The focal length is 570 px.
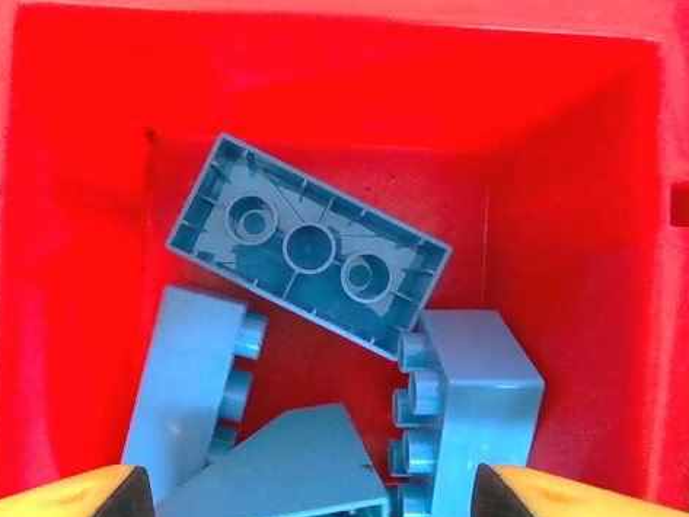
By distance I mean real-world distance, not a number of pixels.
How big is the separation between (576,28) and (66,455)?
0.120 meters

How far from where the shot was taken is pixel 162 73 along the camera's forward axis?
11.1 centimetres

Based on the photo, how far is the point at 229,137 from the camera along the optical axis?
136mm

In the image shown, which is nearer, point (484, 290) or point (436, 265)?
point (436, 265)

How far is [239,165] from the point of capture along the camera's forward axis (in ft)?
0.464

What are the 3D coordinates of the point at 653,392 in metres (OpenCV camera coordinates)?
(0.049, 0.022, 0.093)

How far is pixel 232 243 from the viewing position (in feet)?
0.457

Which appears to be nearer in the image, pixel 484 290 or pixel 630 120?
pixel 630 120

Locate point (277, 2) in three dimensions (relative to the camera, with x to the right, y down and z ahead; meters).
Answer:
(-0.010, -0.039, 0.087)

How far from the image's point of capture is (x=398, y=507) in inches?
5.35

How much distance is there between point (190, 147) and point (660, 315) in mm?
122

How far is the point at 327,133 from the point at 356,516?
9.5cm

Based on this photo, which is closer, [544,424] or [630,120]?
[630,120]

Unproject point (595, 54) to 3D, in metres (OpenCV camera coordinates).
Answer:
(0.041, -0.033, 0.097)

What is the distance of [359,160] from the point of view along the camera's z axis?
16.4cm

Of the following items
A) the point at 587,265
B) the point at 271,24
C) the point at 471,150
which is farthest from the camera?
the point at 471,150

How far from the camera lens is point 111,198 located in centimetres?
13.0

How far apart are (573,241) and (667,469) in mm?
45

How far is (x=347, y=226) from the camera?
0.467 ft

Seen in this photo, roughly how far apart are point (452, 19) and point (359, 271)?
6.7 cm

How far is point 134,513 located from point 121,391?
0.066 metres

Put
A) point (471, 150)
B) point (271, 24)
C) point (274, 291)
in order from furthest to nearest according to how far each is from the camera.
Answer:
point (471, 150) > point (274, 291) > point (271, 24)

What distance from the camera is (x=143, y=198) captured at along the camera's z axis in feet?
0.511
